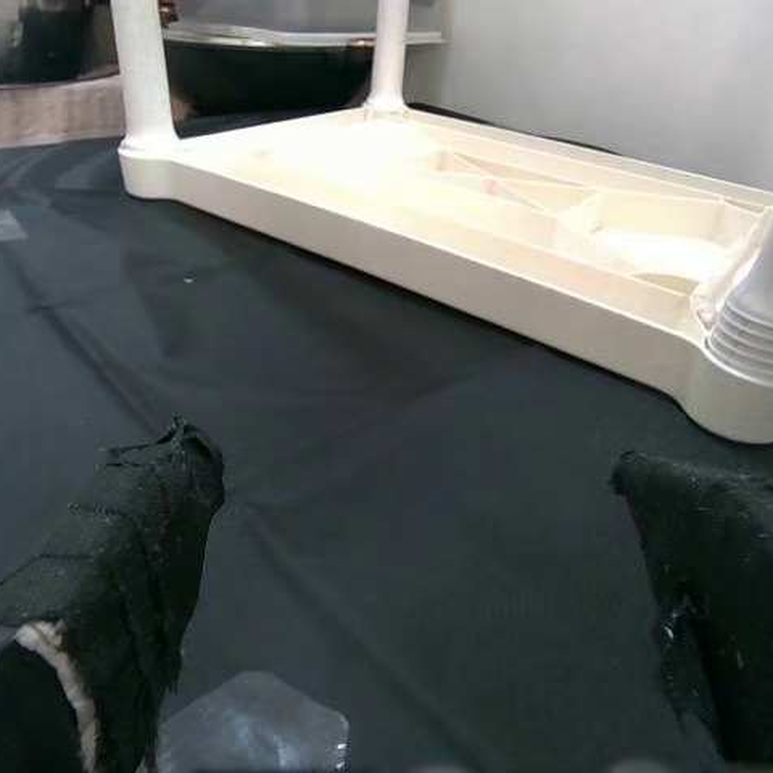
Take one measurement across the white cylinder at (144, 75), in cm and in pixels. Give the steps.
Actual span ≈ 3.2 cm
Endpoints: (123, 77), (166, 73)
Apparent span = √((166 − 123)² + (77 − 73)²) = 43 px
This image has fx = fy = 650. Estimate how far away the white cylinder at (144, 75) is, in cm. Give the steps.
Distance = focal length × actual span / apparent span = 650 × 3.2 / 43 = 48.4 cm
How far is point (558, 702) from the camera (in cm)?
19.0
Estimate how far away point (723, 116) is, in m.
0.70
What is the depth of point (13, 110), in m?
0.87
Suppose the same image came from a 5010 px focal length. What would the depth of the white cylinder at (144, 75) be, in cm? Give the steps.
Distance = focal length × actual span / apparent span = 5010 × 3.2 / 43 = 372.8 cm
